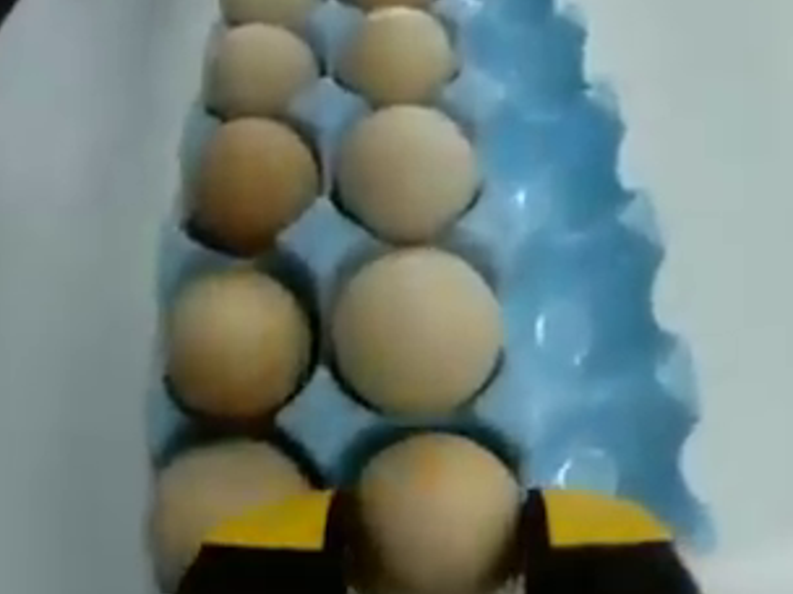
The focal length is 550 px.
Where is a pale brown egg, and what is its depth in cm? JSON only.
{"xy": [259, 173], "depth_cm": 13.8}
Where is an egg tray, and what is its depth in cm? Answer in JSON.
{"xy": [590, 399], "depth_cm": 13.5}
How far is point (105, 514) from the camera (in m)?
0.134
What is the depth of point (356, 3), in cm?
19.3
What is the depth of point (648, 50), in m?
0.234
